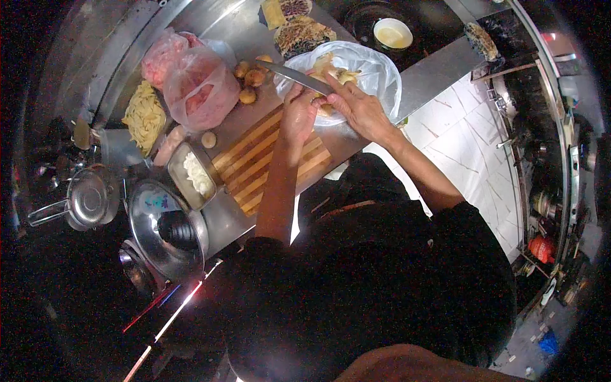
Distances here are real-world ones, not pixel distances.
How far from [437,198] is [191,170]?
66.6cm

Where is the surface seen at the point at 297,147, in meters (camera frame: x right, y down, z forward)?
(-0.025, -0.069, 0.347)

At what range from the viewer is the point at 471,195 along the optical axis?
140.5cm

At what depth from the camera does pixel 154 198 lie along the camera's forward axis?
498mm

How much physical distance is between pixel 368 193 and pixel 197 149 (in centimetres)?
53.5

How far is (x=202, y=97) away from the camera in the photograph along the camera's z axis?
1.159 ft

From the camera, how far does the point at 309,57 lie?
1.346 ft

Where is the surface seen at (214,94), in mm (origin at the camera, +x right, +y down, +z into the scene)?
(-221, -208, 369)

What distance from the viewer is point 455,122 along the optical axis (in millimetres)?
1216

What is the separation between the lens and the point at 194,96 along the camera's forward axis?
338mm

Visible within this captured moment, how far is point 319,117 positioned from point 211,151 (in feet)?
1.093

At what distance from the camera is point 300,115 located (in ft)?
1.047

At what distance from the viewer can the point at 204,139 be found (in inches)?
20.35

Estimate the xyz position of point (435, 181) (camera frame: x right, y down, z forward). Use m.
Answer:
(0.227, -0.008, 0.308)

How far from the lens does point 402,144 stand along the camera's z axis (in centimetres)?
30.5
